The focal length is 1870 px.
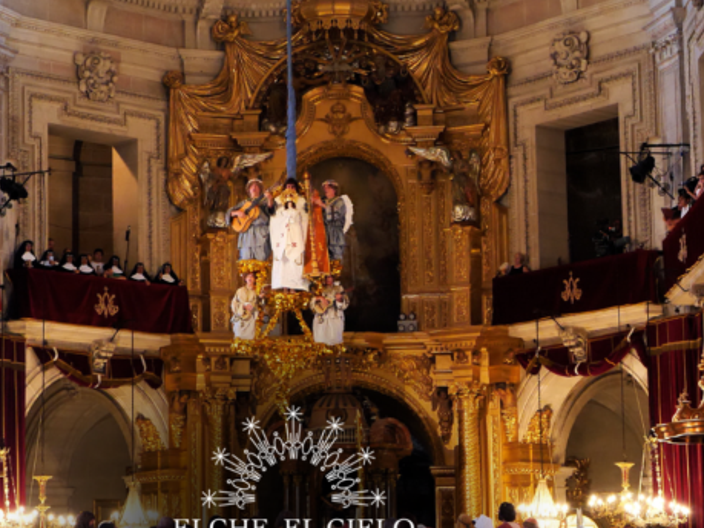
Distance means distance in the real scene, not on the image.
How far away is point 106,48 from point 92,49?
293 mm

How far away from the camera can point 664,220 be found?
2710cm

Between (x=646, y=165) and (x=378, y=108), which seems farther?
(x=378, y=108)

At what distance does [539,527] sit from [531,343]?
198 inches

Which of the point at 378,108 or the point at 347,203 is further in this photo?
the point at 378,108

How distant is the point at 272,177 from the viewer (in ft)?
101

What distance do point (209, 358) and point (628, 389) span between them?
24.3ft

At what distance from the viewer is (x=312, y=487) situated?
29809 millimetres

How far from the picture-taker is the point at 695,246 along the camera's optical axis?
24.4 meters

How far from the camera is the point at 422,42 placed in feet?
101

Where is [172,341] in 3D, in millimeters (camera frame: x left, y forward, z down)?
(2840, 29453, 1227)

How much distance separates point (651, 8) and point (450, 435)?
7.33m

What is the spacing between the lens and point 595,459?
108 ft

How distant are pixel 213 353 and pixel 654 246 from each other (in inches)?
277

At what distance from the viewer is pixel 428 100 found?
30.7 metres

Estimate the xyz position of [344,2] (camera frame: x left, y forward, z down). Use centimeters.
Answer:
(13, 3037, -425)

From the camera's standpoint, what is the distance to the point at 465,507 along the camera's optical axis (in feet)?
96.8

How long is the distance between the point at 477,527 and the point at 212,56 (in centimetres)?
986

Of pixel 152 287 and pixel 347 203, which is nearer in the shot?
pixel 347 203

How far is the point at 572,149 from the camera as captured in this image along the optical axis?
105 feet

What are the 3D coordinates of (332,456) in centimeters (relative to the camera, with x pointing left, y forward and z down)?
(31, 2912, 300)
